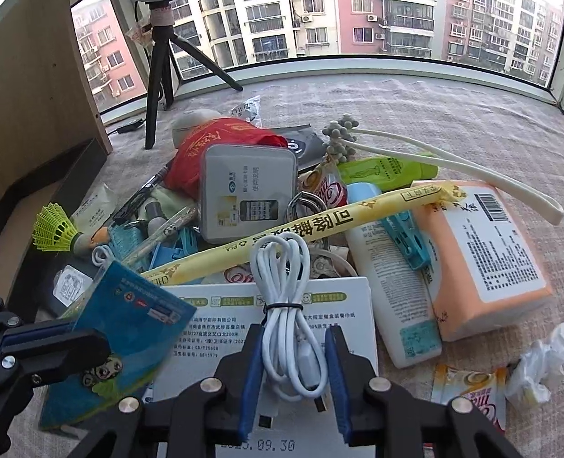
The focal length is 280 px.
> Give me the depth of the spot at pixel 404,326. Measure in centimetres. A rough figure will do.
15 centimetres
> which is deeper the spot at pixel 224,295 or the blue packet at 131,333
the spot at pixel 224,295
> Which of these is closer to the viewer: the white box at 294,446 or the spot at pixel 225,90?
the white box at 294,446
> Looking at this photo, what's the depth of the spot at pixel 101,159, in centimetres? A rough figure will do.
38 centimetres
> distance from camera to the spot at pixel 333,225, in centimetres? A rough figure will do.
16 centimetres
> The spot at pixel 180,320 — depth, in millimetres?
127 millimetres
